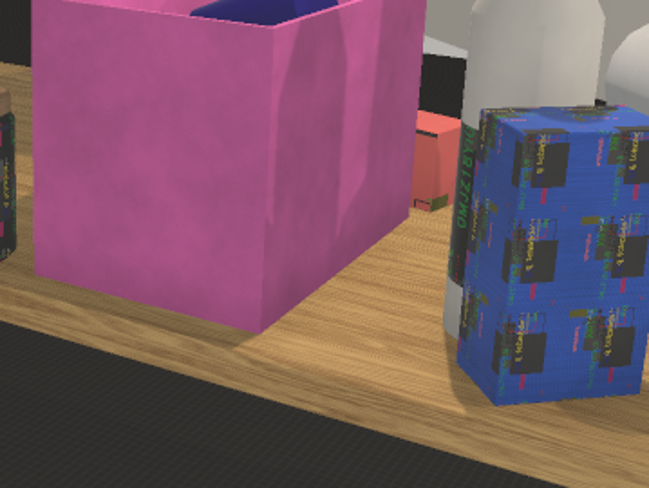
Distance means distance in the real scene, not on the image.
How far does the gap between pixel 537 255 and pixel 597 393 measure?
11.2 centimetres

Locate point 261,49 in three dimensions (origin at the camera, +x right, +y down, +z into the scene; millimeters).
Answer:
(-42, -129, 787)

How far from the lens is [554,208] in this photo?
0.740m

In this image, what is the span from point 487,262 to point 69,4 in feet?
1.135

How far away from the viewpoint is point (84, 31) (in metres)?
0.841

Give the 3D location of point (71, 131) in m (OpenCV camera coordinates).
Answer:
(-0.188, -0.083, 0.872)

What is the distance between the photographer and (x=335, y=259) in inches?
37.88

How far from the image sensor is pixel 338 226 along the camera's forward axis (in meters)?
0.956

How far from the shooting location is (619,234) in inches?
29.95

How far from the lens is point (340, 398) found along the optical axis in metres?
0.802

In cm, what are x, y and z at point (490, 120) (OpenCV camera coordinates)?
(10.4, -7.8, 75.8)

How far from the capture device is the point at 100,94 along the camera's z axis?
2.795 feet

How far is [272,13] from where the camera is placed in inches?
37.78

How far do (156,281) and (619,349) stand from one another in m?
0.327

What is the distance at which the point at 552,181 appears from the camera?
28.86 inches
